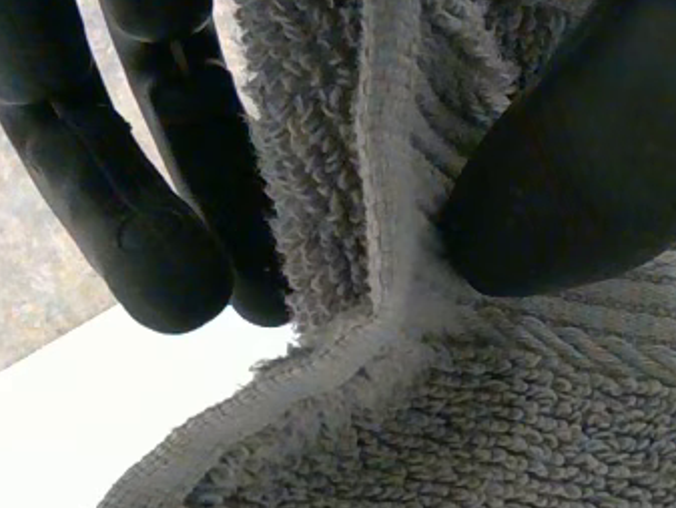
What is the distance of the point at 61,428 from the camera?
1.823ft

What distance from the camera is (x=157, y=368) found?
56.7 centimetres

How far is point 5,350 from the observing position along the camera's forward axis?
67.4 cm

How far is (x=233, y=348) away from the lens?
54.3cm

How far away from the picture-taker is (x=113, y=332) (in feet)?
2.118

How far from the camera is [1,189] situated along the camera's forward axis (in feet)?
2.122

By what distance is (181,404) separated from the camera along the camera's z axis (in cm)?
51.6
